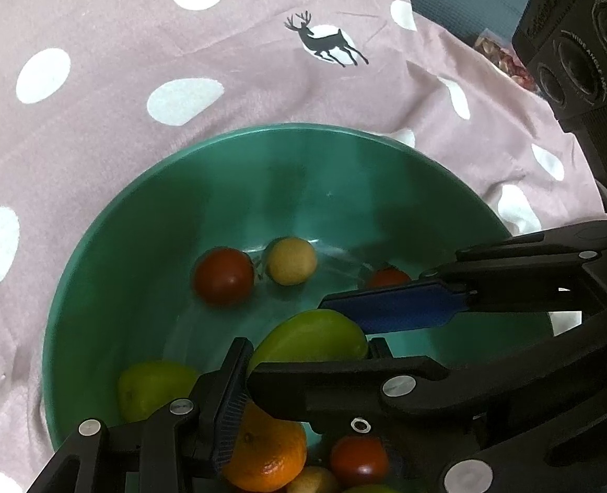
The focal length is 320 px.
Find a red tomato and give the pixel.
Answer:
(359, 460)

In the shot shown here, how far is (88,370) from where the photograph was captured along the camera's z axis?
0.312 ft

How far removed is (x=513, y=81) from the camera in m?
0.350

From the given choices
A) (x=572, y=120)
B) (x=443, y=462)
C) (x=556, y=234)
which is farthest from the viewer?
(x=556, y=234)

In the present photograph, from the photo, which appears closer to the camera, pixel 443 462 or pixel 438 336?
pixel 443 462

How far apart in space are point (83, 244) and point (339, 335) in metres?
0.095

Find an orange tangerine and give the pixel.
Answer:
[270,455]

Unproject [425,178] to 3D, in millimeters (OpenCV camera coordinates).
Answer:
(58, -33, 143)

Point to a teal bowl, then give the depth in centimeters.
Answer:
(262, 139), 13.2 centimeters

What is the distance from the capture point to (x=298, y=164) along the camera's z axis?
0.149 m

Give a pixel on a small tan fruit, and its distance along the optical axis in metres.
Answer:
[314,489], 0.113 metres

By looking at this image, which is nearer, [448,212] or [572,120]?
[572,120]

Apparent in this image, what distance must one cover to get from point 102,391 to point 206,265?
0.262 ft

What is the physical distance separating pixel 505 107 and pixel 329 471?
50.5cm

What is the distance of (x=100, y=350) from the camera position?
106 mm

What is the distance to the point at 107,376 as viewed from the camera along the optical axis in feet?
0.355

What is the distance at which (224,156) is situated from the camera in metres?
0.130

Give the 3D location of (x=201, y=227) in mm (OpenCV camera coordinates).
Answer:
(-50, -10, 152)

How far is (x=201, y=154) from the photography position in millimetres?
122

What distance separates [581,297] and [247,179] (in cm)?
14.5

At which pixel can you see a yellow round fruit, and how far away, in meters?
(291,261), 0.167 meters

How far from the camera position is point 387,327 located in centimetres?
11.6
